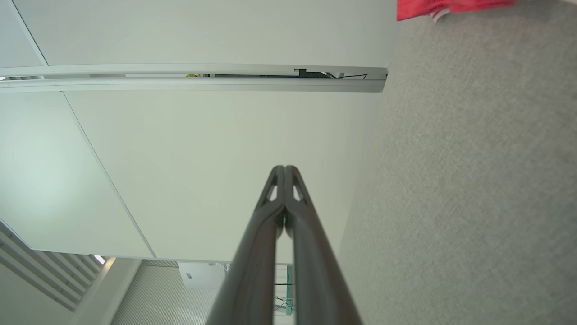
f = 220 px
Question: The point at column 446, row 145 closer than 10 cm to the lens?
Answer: No.

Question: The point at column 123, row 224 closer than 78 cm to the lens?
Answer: No.

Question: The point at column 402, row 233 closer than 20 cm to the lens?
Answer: No.

